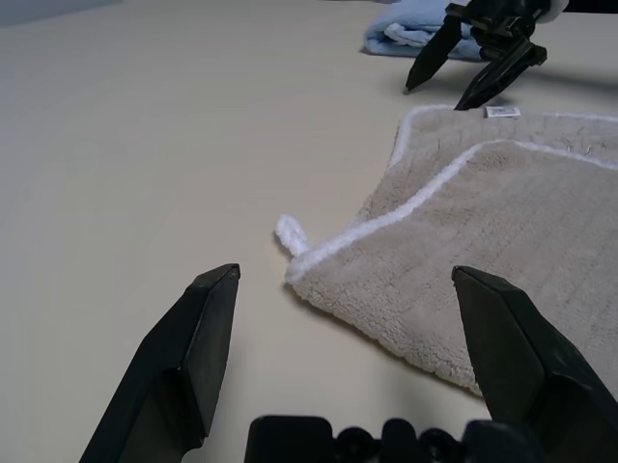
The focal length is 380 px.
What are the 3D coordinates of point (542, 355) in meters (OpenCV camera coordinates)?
(0.047, 0.024, 0.076)

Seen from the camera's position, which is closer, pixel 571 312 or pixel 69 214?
pixel 571 312

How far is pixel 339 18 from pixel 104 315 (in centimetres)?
63.1

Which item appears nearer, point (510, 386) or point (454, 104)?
point (510, 386)

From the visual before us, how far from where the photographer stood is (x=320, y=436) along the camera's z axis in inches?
2.43

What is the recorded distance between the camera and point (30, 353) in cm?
18.6

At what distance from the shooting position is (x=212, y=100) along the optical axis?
407 mm

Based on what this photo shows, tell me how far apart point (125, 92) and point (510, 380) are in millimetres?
483

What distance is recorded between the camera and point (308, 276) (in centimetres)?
19.8

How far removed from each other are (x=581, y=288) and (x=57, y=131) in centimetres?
44.7

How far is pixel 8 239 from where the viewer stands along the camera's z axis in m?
0.253

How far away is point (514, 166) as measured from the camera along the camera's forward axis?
284 millimetres

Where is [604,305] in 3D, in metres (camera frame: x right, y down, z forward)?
(0.150, 0.035, 0.190)

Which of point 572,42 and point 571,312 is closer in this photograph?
point 571,312

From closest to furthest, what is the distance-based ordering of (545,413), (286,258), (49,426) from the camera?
(545,413) < (49,426) < (286,258)

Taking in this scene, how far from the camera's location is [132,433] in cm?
6.2

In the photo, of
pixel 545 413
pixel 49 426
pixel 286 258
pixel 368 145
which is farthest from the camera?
pixel 368 145

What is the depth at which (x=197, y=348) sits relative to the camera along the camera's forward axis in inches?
3.26

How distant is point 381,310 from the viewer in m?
0.186

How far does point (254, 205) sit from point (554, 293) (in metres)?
0.185

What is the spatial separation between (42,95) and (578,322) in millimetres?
562

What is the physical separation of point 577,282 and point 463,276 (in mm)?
131

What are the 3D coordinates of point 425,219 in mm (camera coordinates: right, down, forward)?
(72, -10, 235)
